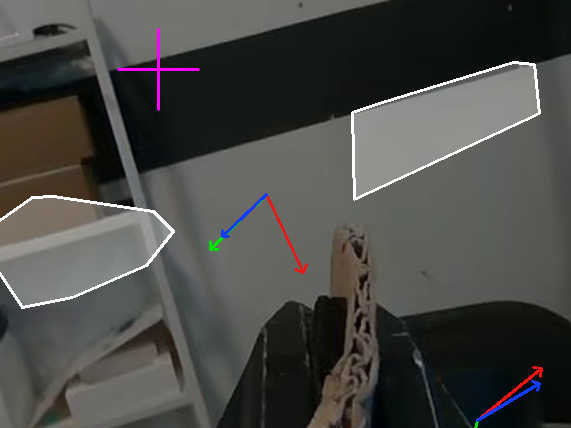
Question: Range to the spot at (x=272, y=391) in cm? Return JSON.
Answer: {"estimate_cm": 7.8}

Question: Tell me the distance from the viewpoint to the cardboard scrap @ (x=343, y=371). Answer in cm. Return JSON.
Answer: {"estimate_cm": 7.8}

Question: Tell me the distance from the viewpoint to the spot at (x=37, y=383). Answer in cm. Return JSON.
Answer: {"estimate_cm": 145.0}

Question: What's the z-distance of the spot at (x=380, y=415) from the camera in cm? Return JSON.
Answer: {"estimate_cm": 7.6}

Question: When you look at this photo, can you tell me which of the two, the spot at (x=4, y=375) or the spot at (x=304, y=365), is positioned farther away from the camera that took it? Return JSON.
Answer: {"estimate": "spot at (x=4, y=375)"}

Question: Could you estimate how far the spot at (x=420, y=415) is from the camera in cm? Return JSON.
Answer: {"estimate_cm": 7.6}

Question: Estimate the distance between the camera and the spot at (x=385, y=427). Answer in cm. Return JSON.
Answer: {"estimate_cm": 7.3}

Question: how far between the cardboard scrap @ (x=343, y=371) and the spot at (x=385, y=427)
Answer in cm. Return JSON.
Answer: {"estimate_cm": 0.8}

